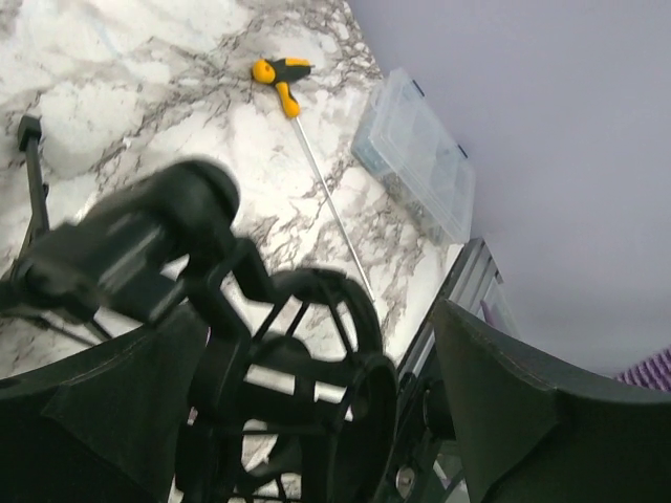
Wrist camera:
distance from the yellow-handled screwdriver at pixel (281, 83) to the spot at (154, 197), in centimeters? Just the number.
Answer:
34.3
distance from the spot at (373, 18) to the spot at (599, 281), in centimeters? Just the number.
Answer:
49.6
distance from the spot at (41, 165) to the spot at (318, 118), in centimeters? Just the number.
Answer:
26.4
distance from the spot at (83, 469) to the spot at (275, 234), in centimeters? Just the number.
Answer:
28.7
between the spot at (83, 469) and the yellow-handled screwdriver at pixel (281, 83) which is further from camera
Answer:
yellow-handled screwdriver at pixel (281, 83)
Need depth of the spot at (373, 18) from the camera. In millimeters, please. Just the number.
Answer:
547
